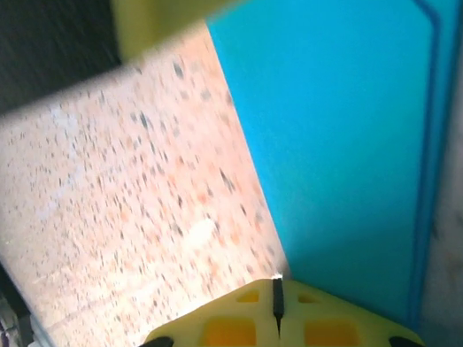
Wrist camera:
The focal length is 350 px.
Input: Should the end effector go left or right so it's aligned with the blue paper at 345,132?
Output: Relative to the gripper, the blue paper at 345,132 is on the right.
